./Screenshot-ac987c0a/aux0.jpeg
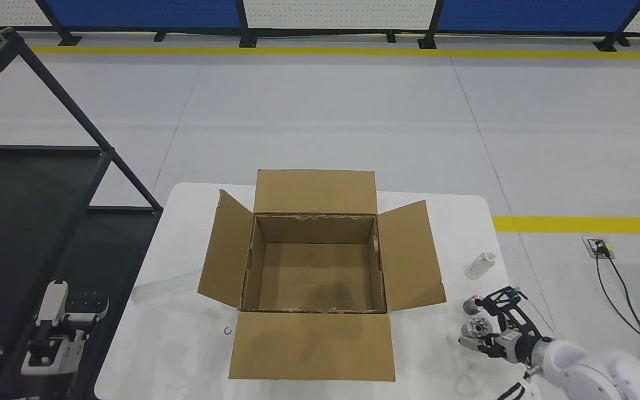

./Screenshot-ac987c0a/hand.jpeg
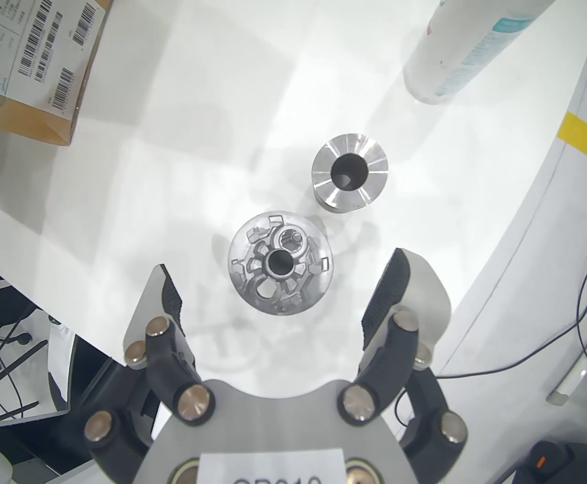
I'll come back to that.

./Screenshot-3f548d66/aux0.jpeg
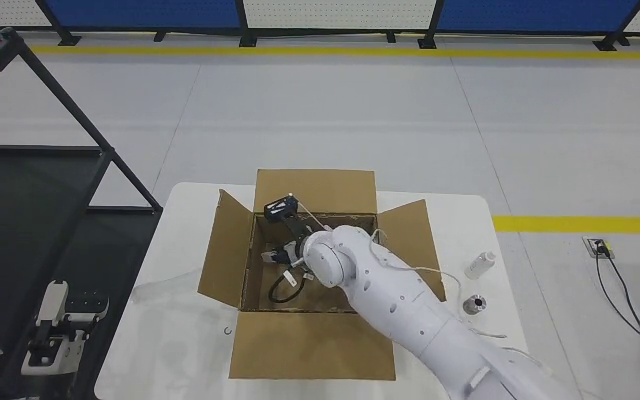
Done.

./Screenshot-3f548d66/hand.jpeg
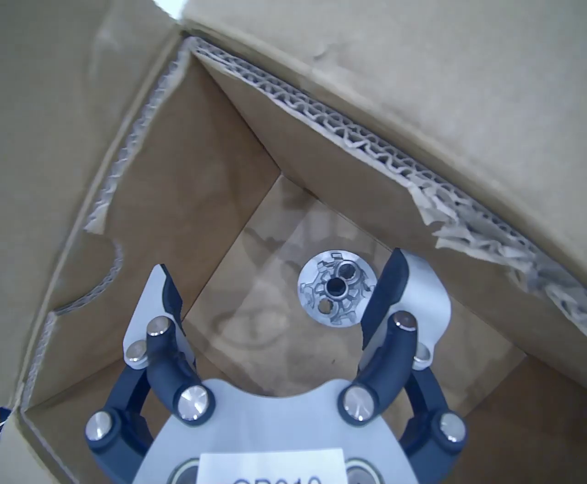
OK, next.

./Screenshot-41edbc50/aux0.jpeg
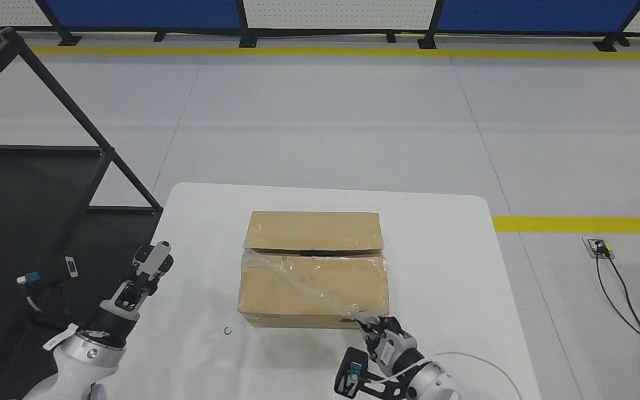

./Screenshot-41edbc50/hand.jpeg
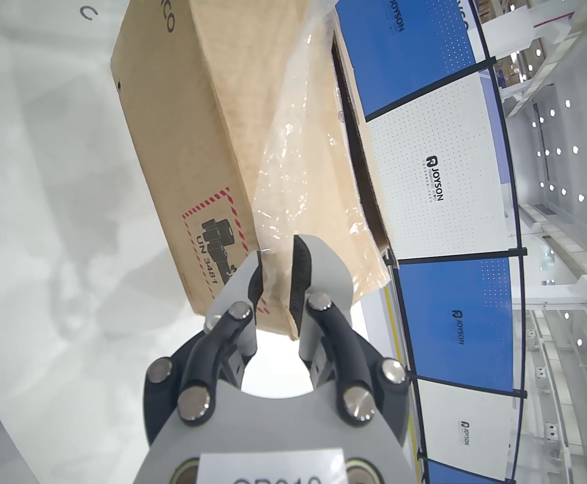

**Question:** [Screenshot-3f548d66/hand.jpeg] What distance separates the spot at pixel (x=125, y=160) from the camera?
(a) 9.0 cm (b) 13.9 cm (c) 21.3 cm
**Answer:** (a) 9.0 cm

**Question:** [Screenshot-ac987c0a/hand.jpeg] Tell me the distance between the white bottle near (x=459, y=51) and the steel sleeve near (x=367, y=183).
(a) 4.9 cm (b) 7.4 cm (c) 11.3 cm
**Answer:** (b) 7.4 cm

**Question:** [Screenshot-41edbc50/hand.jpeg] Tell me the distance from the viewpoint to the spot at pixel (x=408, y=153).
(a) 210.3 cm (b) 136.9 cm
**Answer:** (a) 210.3 cm

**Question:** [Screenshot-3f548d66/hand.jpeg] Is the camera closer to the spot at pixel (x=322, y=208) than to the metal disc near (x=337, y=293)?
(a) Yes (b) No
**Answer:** (b) No

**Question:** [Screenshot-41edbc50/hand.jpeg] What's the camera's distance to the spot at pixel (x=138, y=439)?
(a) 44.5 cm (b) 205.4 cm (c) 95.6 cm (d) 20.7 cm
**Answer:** (d) 20.7 cm

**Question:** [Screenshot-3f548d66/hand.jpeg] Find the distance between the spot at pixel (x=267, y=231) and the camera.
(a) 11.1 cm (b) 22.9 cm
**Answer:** (b) 22.9 cm

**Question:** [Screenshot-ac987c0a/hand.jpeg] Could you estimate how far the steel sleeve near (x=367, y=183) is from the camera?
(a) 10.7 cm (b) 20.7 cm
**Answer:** (a) 10.7 cm

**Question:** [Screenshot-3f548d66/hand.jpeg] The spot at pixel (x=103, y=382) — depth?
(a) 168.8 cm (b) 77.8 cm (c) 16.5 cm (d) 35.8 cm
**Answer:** (c) 16.5 cm

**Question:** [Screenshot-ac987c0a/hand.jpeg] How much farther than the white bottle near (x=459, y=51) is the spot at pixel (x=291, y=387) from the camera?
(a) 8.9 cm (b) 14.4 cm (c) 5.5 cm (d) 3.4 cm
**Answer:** (a) 8.9 cm

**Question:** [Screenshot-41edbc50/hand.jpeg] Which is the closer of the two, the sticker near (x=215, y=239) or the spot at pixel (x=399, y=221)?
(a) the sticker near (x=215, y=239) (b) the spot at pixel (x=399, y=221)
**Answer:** (a) the sticker near (x=215, y=239)

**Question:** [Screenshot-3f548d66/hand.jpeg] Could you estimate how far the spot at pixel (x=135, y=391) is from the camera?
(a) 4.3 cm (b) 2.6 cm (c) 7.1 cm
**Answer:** (c) 7.1 cm

